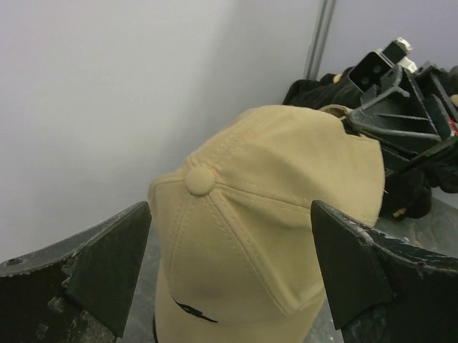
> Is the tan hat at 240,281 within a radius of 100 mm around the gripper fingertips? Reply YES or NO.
YES
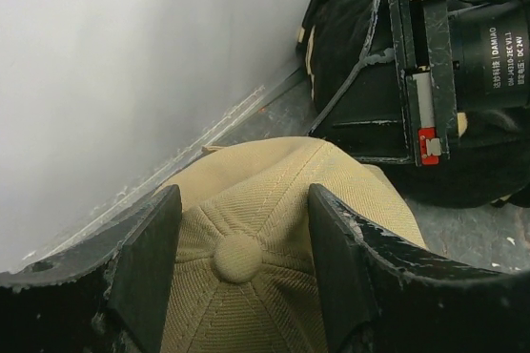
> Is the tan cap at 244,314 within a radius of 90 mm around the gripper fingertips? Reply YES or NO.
YES
